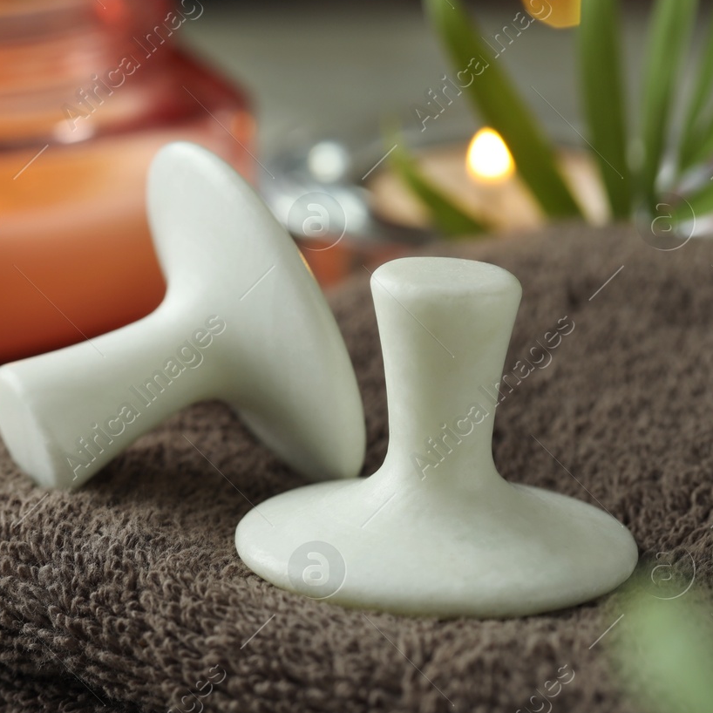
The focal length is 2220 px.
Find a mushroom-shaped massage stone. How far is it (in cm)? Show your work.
Position in the image: (439, 478)
Endpoints: (436, 614), (442, 258)
Span in pixels = √((442 - 436)² + (614 - 258)²) = 356 px
Actual span ≈ 4.6 cm
Depth = focal length × actual span / span in pixels = 2220 × 4.6 / 356 = 28.7 cm
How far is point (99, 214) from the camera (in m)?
0.43
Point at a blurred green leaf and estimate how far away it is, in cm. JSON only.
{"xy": [496, 96], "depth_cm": 43.5}
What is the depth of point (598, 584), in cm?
28.5
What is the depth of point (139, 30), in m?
0.45
